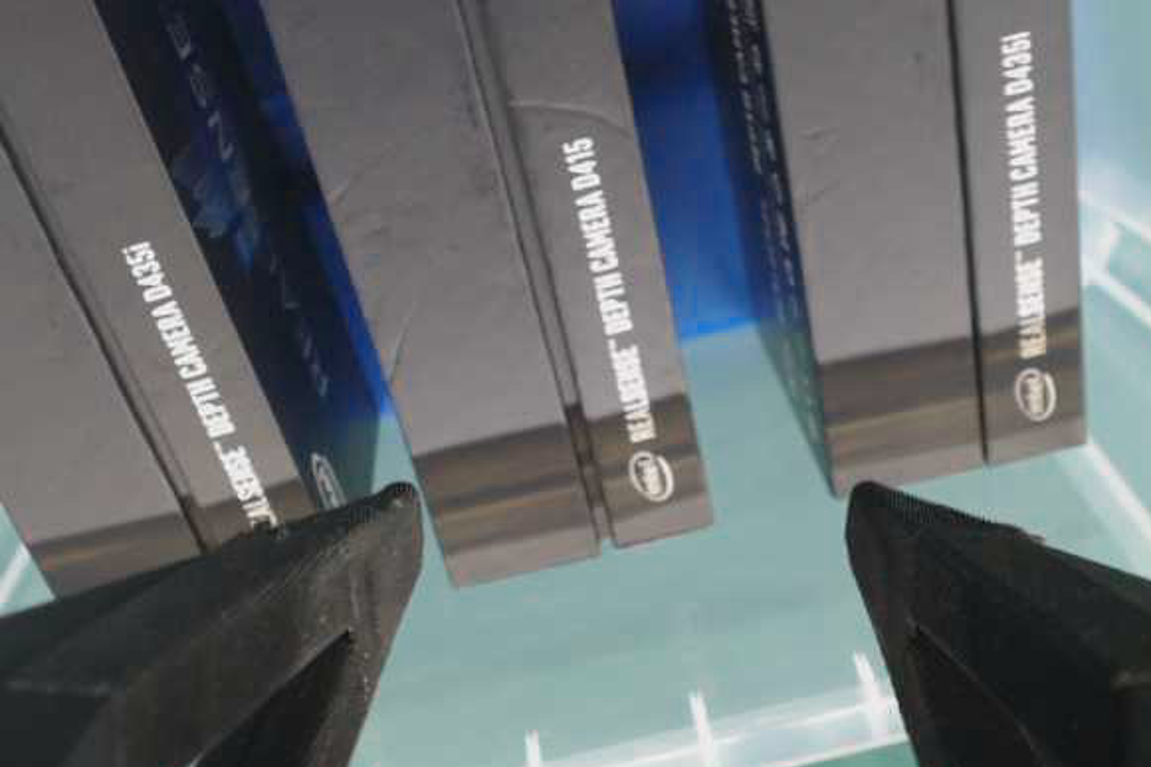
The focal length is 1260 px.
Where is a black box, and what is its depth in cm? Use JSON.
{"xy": [1015, 54], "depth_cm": 21.0}
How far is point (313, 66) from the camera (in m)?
0.202
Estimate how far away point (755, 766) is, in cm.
22.4
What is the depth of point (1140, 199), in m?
0.301
